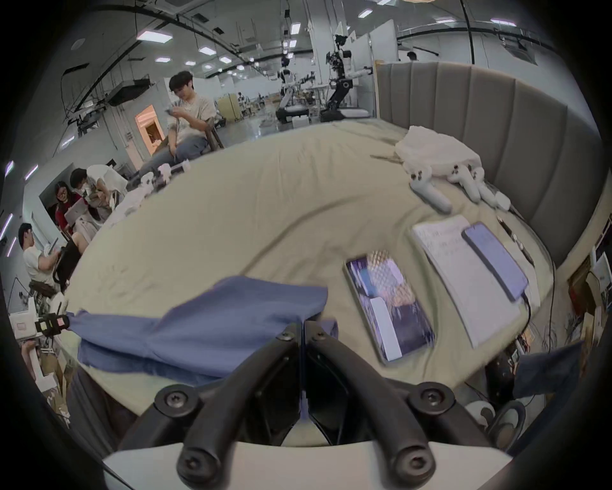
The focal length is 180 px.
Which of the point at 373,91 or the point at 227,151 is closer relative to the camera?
the point at 227,151

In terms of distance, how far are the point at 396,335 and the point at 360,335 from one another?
43mm

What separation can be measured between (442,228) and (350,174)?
254mm

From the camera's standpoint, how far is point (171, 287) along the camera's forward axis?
10.71 inches

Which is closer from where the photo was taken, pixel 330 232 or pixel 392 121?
pixel 330 232

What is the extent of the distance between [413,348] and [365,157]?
51.0 centimetres

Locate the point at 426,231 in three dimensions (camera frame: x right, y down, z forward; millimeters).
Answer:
(208, -25, 271)

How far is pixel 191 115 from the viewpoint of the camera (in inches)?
41.54

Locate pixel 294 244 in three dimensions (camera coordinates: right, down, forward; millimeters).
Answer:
(-20, -2, 298)

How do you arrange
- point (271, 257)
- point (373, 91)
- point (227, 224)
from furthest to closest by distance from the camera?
1. point (373, 91)
2. point (227, 224)
3. point (271, 257)

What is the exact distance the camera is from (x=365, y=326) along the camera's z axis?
19.4 cm

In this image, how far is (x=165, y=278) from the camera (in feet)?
0.949

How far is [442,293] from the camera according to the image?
0.645ft

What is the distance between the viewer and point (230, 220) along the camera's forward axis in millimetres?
375

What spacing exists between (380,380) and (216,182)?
0.652 meters

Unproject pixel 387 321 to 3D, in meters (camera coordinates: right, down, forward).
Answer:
(0.096, 0.090, 0.190)

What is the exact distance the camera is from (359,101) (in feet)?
9.847

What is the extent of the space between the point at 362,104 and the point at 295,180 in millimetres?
3892

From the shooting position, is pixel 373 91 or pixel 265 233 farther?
pixel 373 91

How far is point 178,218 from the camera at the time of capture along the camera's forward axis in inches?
17.07

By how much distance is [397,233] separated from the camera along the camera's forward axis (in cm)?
27.8

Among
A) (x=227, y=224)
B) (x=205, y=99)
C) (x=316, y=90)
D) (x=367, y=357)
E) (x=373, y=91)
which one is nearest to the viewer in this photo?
(x=367, y=357)

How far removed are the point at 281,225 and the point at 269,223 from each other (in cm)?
2.8
